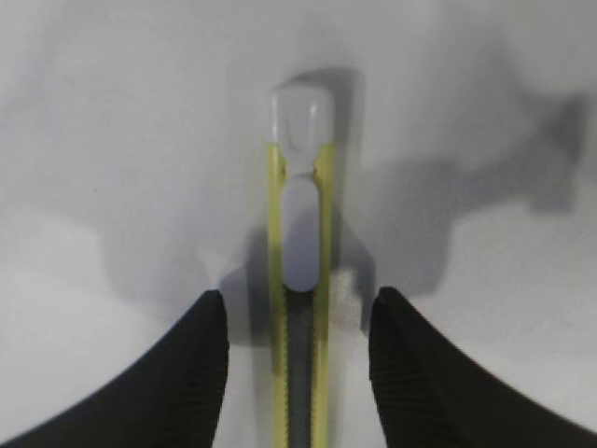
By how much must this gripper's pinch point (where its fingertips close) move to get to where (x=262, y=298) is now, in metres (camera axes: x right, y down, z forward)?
(-0.009, -0.001, 0.001)

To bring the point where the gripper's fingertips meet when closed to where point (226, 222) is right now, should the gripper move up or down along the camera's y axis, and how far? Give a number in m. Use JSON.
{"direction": "up", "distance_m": 0.021}

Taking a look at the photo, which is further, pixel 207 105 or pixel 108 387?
pixel 207 105

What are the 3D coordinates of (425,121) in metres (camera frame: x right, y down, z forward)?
(0.030, -0.020, 0.109)

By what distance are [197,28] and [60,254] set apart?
6.6 centimetres

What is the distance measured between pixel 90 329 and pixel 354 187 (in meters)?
0.080

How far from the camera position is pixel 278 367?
0.386 feet

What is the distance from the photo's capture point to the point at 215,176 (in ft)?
0.367

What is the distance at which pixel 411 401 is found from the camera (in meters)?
0.085

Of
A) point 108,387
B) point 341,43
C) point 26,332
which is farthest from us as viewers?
point 26,332

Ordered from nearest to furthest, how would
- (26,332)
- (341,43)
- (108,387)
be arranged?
(108,387), (341,43), (26,332)

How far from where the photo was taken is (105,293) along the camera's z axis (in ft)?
0.397

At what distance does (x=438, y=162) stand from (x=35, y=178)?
9.8 cm

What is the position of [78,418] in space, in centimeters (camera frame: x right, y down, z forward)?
(-3.2, 3.0, 6.6)

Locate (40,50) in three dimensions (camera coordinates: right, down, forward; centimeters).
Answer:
(-5.8, -3.5, 10.3)

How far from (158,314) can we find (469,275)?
0.273 ft

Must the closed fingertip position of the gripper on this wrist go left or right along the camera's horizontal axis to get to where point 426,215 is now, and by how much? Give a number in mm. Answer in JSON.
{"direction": "right", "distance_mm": 33}

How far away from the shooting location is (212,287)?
12.1 centimetres

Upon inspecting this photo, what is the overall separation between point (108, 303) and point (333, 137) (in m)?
0.074

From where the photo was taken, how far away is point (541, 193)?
114 millimetres

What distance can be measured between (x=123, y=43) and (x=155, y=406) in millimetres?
76

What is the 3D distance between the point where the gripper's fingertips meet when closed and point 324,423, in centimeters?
3.3

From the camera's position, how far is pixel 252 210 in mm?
114

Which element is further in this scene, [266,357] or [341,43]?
[266,357]

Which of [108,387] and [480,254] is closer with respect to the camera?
[108,387]

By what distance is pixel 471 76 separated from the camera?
4.16 inches

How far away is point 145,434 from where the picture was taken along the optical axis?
62mm
